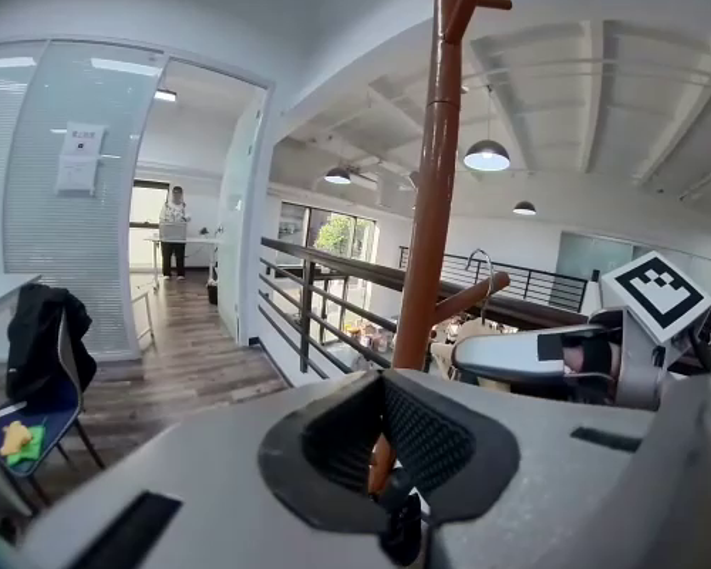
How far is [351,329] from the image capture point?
7499 millimetres

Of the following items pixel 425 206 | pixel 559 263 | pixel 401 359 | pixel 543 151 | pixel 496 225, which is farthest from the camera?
pixel 496 225

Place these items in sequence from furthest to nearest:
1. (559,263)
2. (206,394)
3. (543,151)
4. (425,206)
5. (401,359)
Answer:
1. (559,263)
2. (543,151)
3. (206,394)
4. (401,359)
5. (425,206)

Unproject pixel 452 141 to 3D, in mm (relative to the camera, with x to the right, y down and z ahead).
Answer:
(84, -126, 153)

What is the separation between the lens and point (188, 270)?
3.991m

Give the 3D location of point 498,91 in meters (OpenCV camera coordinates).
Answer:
(2.103, -2.902, 2.077)

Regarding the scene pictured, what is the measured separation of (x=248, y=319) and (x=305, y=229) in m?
4.321

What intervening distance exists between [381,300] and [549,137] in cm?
685.9

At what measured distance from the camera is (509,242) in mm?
5031

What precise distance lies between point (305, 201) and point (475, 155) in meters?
4.503

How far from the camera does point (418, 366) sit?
207 millimetres

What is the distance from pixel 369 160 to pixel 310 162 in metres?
1.544

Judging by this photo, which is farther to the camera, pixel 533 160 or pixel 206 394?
pixel 533 160

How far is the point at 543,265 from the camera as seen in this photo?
14.510 feet

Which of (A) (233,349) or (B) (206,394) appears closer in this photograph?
(B) (206,394)

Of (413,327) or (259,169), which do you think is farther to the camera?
(259,169)

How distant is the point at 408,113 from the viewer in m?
3.001

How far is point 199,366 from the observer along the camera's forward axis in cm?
158.2

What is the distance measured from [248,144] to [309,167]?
3461mm

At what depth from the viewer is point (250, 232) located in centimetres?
180.0

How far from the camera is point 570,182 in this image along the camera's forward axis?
3.471 meters

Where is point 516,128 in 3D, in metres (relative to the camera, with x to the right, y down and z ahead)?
(3.003, -2.922, 2.778)

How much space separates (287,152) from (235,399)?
16.168ft
